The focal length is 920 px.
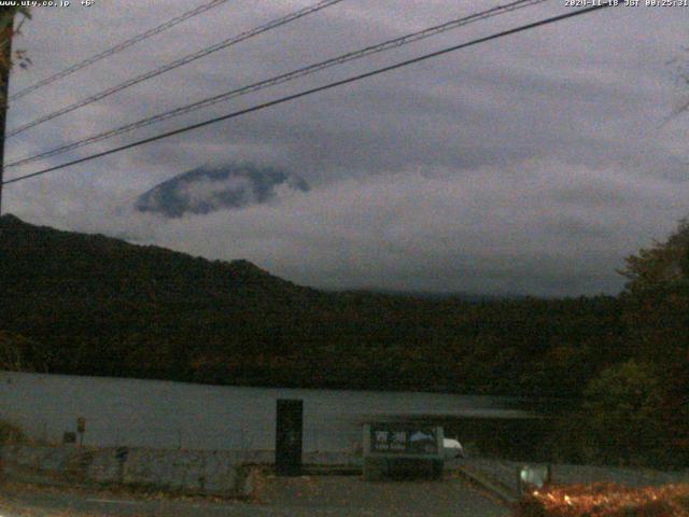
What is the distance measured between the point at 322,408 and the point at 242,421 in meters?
3.90

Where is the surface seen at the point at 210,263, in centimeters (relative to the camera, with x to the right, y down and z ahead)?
(-599, 22, 4103)

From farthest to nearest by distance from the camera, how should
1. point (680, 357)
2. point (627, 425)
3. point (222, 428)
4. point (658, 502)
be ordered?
point (222, 428), point (627, 425), point (680, 357), point (658, 502)

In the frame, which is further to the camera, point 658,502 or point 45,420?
point 45,420

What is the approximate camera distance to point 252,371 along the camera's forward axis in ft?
141

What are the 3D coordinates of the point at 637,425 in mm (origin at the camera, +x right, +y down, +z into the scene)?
(11399, 6505, 35688)

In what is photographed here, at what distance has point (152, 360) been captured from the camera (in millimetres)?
40375

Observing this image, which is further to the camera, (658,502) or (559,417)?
(559,417)

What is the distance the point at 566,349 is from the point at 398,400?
8.28 metres

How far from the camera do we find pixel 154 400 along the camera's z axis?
47656mm

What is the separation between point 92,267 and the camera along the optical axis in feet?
112

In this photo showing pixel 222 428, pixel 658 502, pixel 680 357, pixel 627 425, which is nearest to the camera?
pixel 658 502

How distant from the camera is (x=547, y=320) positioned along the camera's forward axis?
135ft

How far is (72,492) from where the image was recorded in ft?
74.3

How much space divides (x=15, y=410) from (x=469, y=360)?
21481mm

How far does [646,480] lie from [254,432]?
71.0 ft

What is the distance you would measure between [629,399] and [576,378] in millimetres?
4432

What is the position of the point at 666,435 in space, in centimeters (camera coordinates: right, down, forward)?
(550, 302, 1567)

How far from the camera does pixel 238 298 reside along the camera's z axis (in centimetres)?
4241

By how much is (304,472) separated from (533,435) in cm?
1438

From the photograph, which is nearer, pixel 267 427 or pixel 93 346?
pixel 93 346

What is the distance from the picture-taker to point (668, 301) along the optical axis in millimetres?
12984

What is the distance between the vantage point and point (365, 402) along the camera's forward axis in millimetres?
43406
